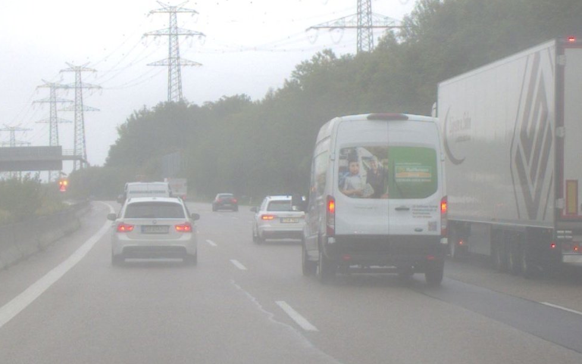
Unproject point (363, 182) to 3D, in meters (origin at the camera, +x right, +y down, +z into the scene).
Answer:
(1.11, 0.01, 31.45)

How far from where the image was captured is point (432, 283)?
31.8 meters

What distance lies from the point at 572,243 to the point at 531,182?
46.0 inches

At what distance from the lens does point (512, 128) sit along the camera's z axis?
32281mm

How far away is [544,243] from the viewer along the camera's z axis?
32237 mm

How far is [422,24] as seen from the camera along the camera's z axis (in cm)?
3213

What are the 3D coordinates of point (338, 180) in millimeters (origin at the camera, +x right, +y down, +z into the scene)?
(748, -21, 31901)

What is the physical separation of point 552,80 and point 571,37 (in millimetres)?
717

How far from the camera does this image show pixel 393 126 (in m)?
31.5

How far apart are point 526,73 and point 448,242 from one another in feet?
9.85

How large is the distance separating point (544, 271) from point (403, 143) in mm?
3114

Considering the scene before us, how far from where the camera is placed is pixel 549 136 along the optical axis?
35443 mm

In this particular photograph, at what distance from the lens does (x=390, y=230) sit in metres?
31.3

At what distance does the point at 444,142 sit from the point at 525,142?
1.47 metres

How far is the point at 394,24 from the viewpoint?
32.2m

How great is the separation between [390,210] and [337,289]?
1.44 metres

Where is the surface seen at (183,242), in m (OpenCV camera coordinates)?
(-2.10, 1.16, 39.68)

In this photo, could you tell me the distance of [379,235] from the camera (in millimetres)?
31422
